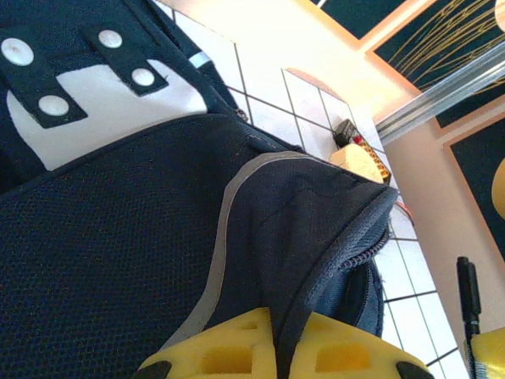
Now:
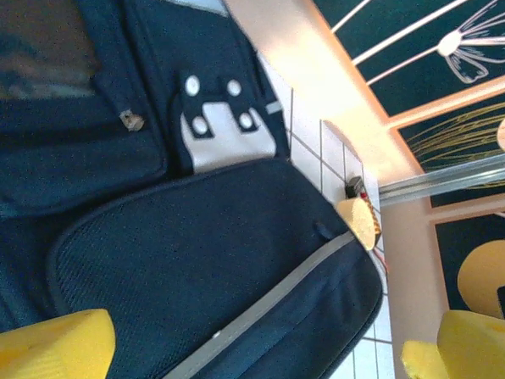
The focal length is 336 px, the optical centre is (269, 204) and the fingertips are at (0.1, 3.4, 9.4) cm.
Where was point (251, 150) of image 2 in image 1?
[162, 114]
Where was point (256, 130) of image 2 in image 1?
[164, 85]
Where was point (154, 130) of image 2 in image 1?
out of view
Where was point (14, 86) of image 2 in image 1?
out of view
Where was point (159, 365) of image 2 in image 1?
out of view
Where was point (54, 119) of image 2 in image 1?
out of view
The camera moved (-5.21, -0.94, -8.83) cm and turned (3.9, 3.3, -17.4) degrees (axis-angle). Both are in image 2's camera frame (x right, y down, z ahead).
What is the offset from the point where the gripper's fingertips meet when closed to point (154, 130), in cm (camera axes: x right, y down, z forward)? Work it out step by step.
In image 1: out of view, so can't triangulate
Depth ≈ 24.5 cm
Right of the camera = (x - centre x) · depth / focal length = (154 - 269) · 24.5 / 336 = -8.4 cm
Down from the camera = (y - centre y) · depth / focal length = (130 - 204) · 24.5 / 336 = -5.4 cm
From the fingertips = (right, down, depth) - fingertips = (-8.4, -5.4, 24.5) - (0.1, 3.4, 9.4) = (-8.5, -8.8, 15.1) cm
Between the fingers? no
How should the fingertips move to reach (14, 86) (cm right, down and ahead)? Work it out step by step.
In image 1: out of view, so can't triangulate
Depth ≈ 18.0 cm
Right of the camera ≈ -13.8 cm
Down from the camera ≈ -6.4 cm
From the fingertips = (right, down, depth) - fingertips = (-13.8, -6.4, 18.0) - (0.1, 3.4, 9.4) = (-13.9, -9.8, 8.6) cm
Between the fingers? no
